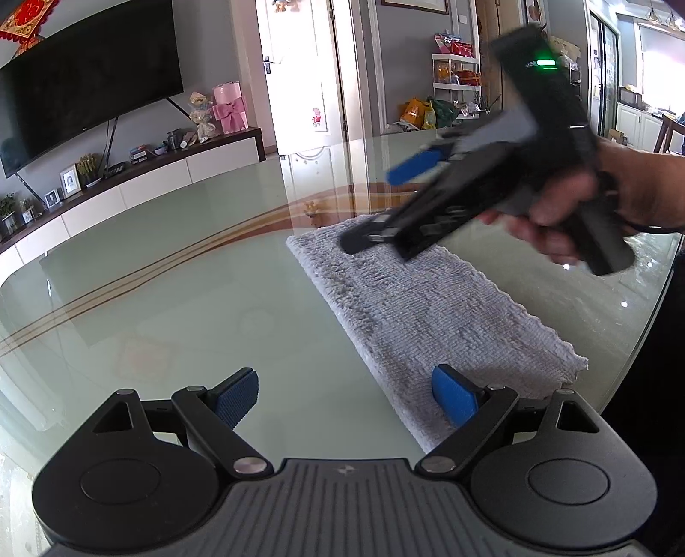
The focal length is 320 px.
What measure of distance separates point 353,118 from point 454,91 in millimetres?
840

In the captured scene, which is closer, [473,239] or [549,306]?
[549,306]

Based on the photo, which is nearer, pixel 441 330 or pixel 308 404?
pixel 308 404

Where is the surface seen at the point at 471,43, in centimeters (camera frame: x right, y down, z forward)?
(104.3, -209.0, 188.2)

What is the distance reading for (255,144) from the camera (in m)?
1.489

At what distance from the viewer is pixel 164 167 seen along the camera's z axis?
4.332 ft

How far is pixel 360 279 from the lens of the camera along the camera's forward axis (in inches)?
9.22

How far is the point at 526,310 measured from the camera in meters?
0.202

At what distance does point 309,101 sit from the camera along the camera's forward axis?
7.300 feet

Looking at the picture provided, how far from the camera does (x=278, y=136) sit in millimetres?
2631

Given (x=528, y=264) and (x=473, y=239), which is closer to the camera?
(x=528, y=264)

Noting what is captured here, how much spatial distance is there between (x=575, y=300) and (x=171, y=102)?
6.538ft

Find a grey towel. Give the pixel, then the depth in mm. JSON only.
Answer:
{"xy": [424, 309], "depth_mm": 201}

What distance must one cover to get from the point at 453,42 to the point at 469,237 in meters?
2.467

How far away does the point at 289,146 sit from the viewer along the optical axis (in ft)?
8.674

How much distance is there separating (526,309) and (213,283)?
10.10 inches

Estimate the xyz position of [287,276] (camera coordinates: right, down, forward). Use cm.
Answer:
(-4.9, -1.6, 26.5)

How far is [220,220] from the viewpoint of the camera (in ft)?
1.261

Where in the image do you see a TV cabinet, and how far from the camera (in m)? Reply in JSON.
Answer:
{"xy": [129, 180], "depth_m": 1.255}

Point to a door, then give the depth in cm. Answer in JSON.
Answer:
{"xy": [308, 73], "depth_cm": 205.4}

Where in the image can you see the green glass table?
(180, 300)
